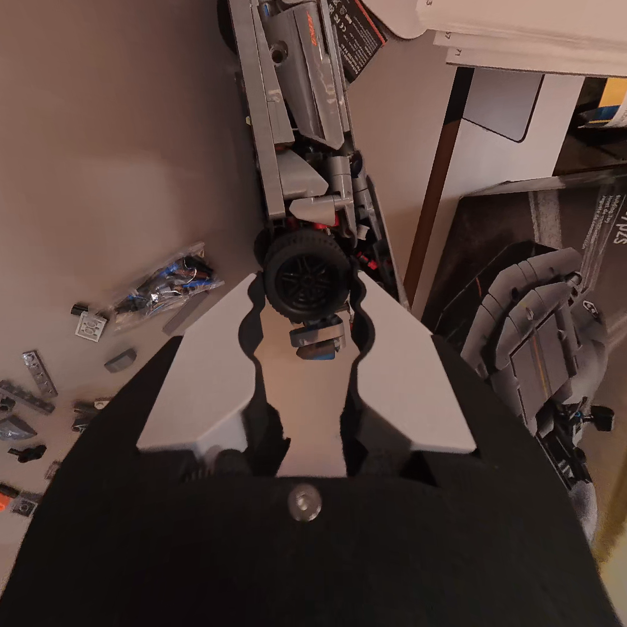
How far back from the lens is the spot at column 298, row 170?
Approximately 0.131 metres.
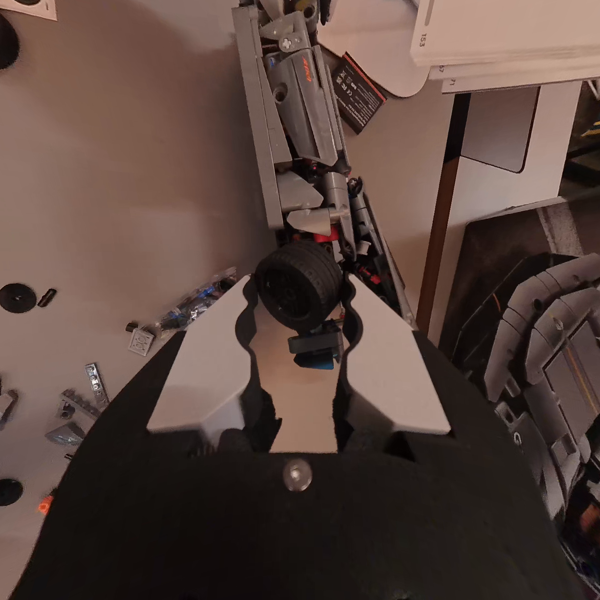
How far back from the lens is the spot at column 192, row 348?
Approximately 0.083 metres.
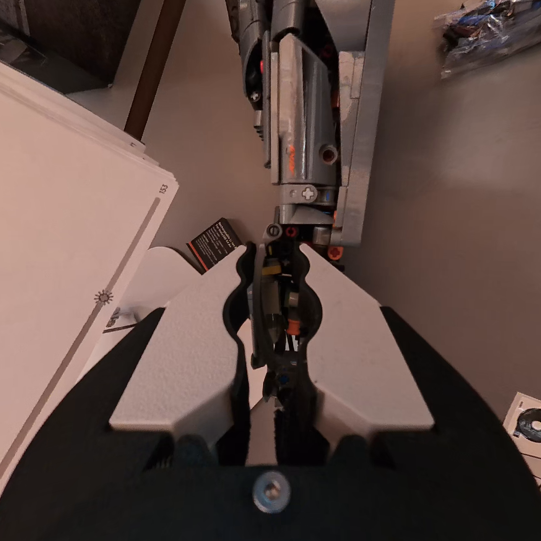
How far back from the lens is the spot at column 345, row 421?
Approximately 0.064 metres.
